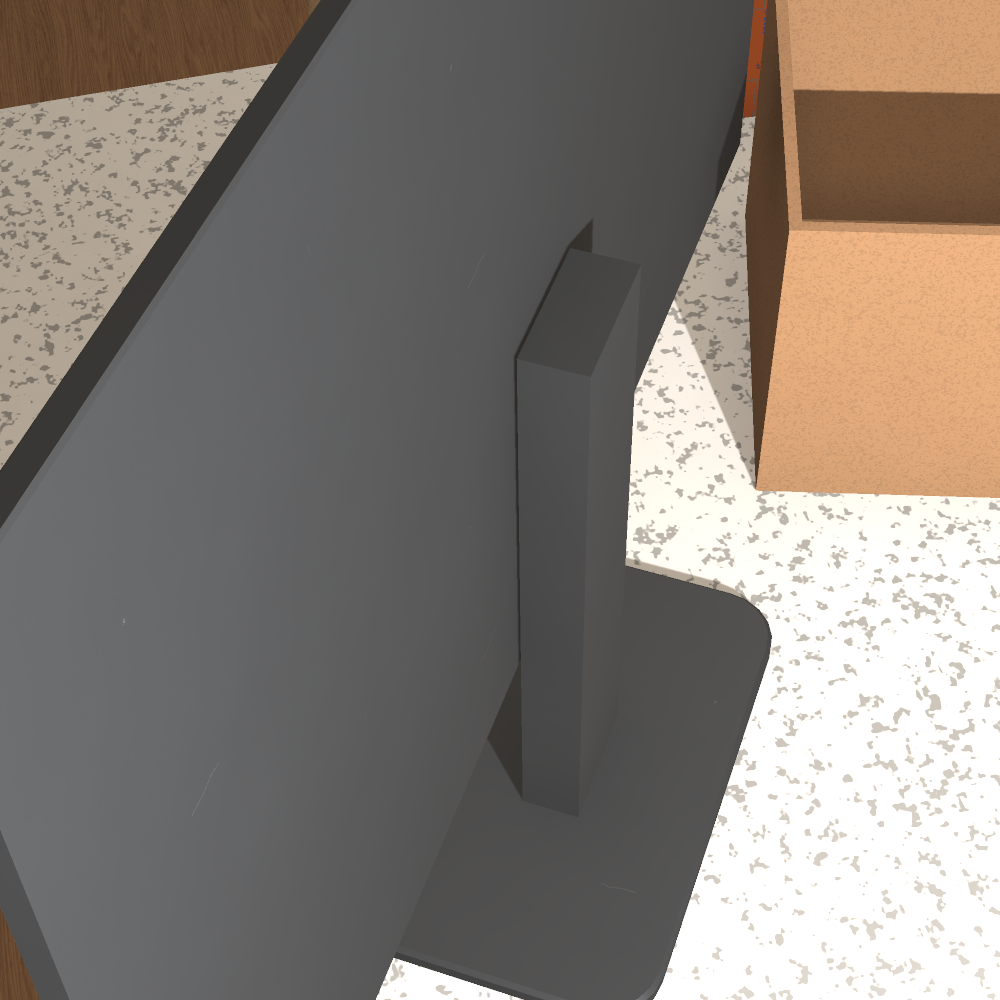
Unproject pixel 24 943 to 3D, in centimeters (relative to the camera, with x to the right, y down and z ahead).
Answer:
(-9.5, 8.9, 39.6)

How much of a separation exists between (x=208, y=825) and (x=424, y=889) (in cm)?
36.0

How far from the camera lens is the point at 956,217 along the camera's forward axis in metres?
1.078

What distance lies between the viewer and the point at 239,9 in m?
2.725

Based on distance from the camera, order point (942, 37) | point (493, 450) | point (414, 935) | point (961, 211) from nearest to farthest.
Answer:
1. point (493, 450)
2. point (414, 935)
3. point (942, 37)
4. point (961, 211)

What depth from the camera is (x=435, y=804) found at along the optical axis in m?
0.691

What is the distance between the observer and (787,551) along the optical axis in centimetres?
93.9

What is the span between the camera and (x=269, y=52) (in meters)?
2.663

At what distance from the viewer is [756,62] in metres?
1.115

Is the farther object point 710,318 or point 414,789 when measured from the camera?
point 710,318

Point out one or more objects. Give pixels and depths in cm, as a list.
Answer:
- monitor (381, 535): 54.4 cm

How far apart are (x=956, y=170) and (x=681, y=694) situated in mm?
356

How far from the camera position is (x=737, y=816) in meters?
0.847

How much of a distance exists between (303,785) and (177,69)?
2.240 m

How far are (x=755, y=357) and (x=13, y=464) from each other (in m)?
0.687

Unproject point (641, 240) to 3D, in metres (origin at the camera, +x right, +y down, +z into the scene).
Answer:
(0.057, -0.104, 0.790)

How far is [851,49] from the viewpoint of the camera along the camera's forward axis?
3.269 ft

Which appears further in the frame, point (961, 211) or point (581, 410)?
point (961, 211)
